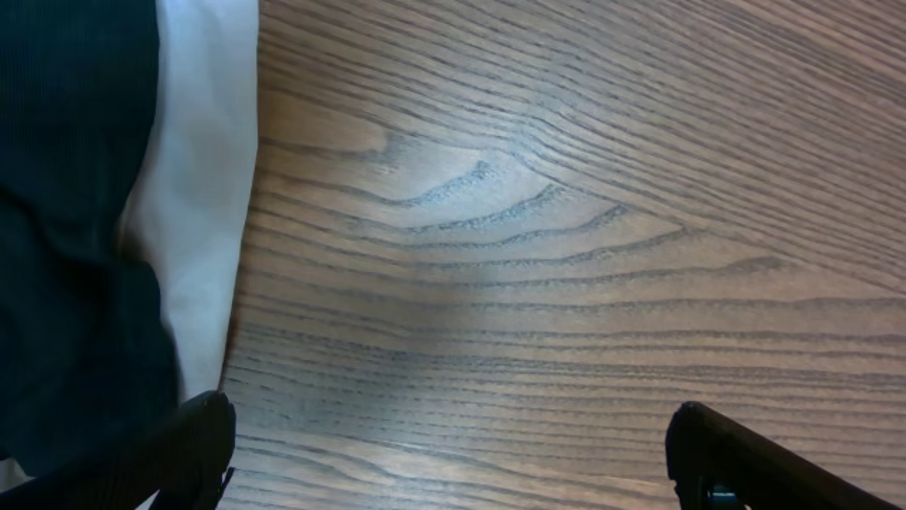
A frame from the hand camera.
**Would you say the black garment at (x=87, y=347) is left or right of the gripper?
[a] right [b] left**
b

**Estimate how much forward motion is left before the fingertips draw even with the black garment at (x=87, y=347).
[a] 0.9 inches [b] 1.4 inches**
b

